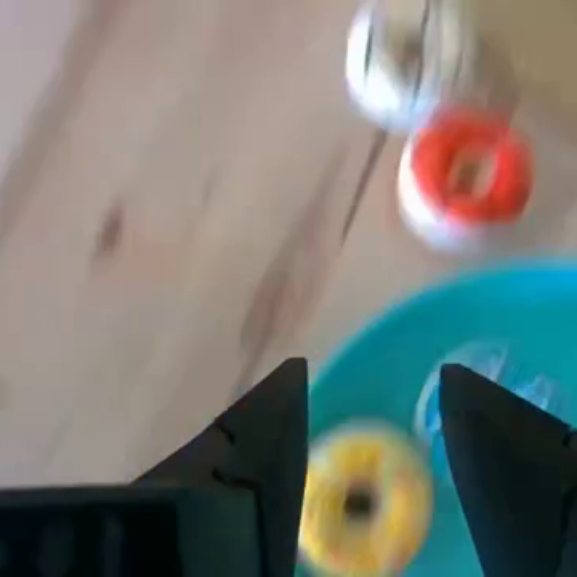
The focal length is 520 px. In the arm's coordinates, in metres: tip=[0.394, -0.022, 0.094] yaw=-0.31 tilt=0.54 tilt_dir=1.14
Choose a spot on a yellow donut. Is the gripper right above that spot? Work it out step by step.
Yellow donut: pixel (367, 505)
Where the gripper would land: (346, 387)
Offset right in the picture ≈ 0.007 m
Offset up in the picture ≈ -0.041 m
Picture right, in the arm's axes = (cos(yaw), sin(yaw)) = (cos(-0.31), sin(-0.31)) = (0.952, -0.305)
Picture up, in the arm's axes = (-sin(yaw), cos(yaw)) = (0.305, 0.952)
Move = offset right · picture right + offset up · picture up = 0.007 · (0.952, -0.305) + (-0.041) · (0.305, 0.952) = (-0.006, -0.041) m
New position = tip + move = (0.394, -0.022) + (-0.006, -0.041) = (0.388, -0.063) m
Length of the move = √((-0.006)² + (-0.041)²) = 0.041 m
Lined up (within 0.02 m)? 0.041 ≥ 0.02, so no
